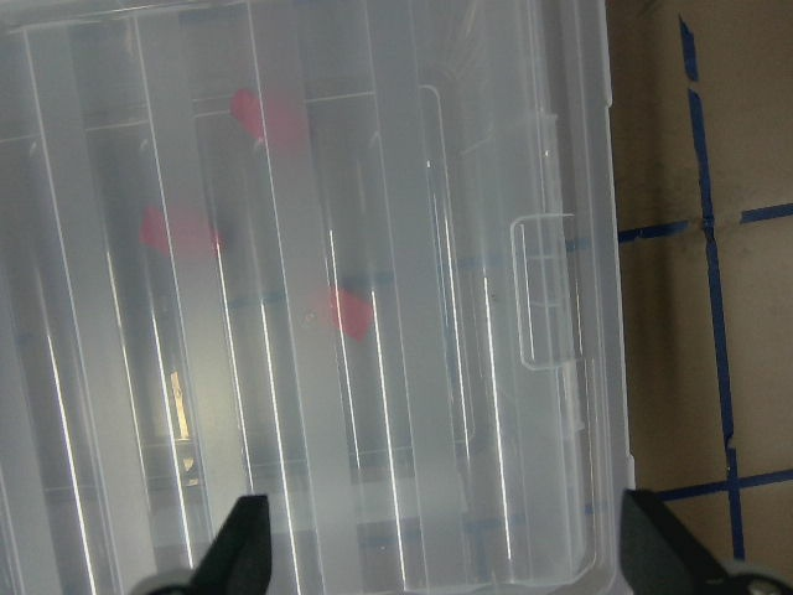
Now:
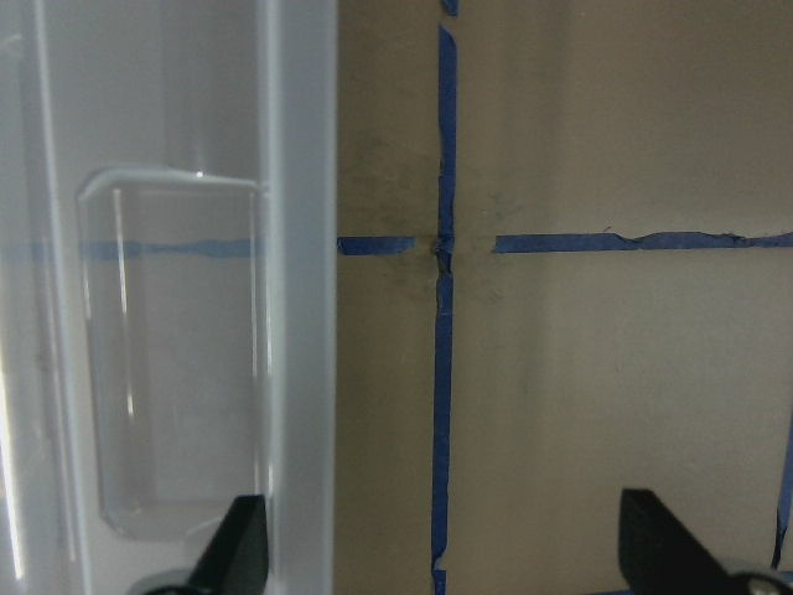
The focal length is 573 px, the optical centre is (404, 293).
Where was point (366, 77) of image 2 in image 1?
[647, 127]
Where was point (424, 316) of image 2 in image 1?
[700, 271]
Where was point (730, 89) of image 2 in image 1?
out of view
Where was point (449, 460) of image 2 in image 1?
[728, 367]
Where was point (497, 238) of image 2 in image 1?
[742, 213]
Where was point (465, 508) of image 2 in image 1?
[743, 401]
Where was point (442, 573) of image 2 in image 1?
[733, 450]
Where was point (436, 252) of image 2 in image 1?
[703, 228]
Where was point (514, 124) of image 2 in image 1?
[744, 139]
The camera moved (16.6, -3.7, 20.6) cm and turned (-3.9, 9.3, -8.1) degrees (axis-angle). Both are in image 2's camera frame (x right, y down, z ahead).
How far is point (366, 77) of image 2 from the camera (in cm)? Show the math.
Match in image 1: (647, 127)
Lens distortion: small
Without the rotation = (647, 127) rotated by (3.9, -9.3, 8.1) degrees = (570, 123)
Shift in x = 570 - 366 = 204 px
Pixels from centre = 570 - 404 = 166 px
Depth = (focal length * move right - pixels from centre * move ahead) / shift = (573 * 16.6 - 166 * 20.6) / 204 = (9511.8 - 3419.6) / 204 = 6092.2 / 204 = 29.9 cm
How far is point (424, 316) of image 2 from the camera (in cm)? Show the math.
Match in image 1: (700, 271)
Lens distortion: small
Without the rotation = (700, 271) rotated by (3.9, -9.3, 8.1) degrees = (594, 268)
Shift in x = 594 - 424 = 170 px
Pixels from centre = 594 - 404 = 190 px
Depth = (focal length * move right - pixels from centre * move ahead) / shift = (573 * 16.6 - 190 * 20.6) / 170 = (9511.8 - 3914) / 170 = 5597.8 / 170 = 32.9 cm
